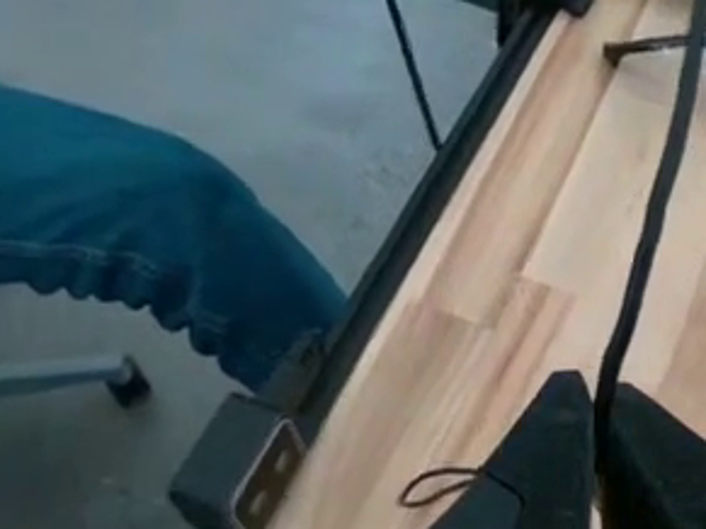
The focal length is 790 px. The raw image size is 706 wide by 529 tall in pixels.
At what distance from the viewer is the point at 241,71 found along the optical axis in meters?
1.578

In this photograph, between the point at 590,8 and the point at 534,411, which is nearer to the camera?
the point at 534,411

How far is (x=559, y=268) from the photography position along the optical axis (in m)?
0.401

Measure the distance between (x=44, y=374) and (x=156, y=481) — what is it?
0.200 m

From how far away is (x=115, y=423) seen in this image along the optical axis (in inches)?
46.77

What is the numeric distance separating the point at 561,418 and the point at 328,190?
4.344 ft

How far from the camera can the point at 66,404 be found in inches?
47.80

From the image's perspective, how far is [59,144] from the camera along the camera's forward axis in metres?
0.698

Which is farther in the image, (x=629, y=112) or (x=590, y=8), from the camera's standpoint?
(x=590, y=8)

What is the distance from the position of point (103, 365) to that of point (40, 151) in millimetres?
511

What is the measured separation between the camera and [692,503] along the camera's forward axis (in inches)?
2.55

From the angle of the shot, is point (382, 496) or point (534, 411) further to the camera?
point (382, 496)

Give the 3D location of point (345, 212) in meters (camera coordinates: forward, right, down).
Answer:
(1.374, -0.004, -0.089)

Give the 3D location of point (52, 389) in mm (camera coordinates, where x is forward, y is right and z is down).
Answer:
(1129, -382, 165)

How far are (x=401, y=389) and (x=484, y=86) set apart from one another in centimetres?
21.0

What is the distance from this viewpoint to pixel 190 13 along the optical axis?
5.508 ft

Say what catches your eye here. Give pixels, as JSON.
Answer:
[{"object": "cord", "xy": [675, 124]}]

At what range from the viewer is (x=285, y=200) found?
4.587 ft
